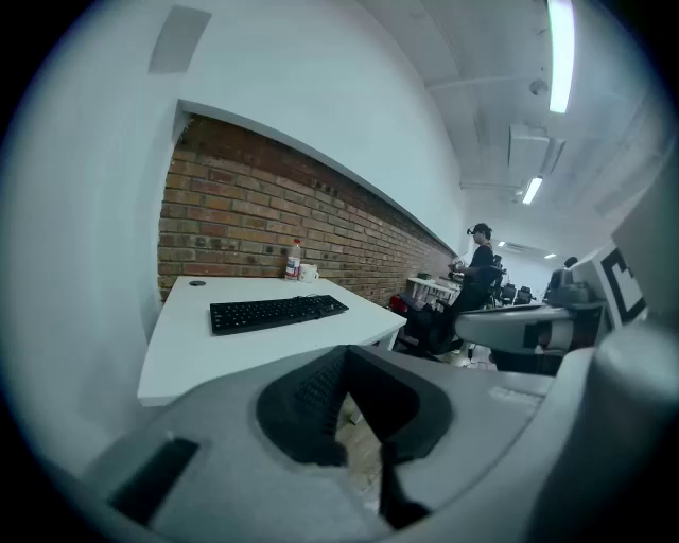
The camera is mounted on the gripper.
I want to know how far point column 279, row 211 is from the camera.
=> around 751 mm
Which of these is closer to the viewer: point column 359, row 182 or point column 364, row 146?
=> point column 364, row 146
Based on this photo, what's the distance between point column 280, row 161 and point column 238, row 274?
=> around 588 mm
How far apart, point to point, are point column 364, row 146 and point column 359, row 182?
=> around 225 mm
Relative to point column 389, row 137, how far back does point column 447, row 204 sit?
=> around 1143 mm
